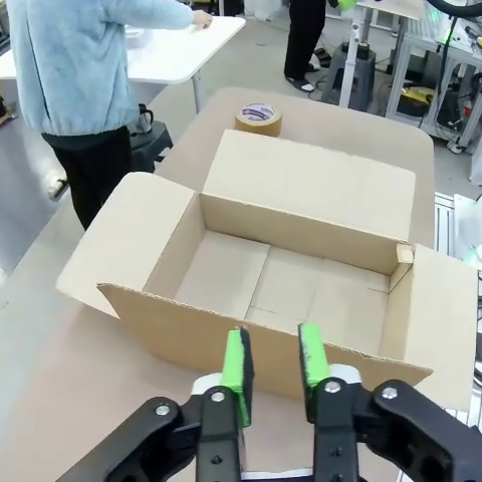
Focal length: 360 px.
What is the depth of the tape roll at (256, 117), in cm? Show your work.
Physical size: about 10.1 cm
Opposite edges: (236, 114), (281, 122)
Apparent size = sqrt((281 - 236)^2 + (122 - 114)^2) = 46 px
Depth = focal length * physical size / apparent size = 360 * 10.1 / 46 = 79.0 cm
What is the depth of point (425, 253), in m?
0.507
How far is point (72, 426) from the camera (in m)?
0.459
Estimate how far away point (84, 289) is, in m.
0.436
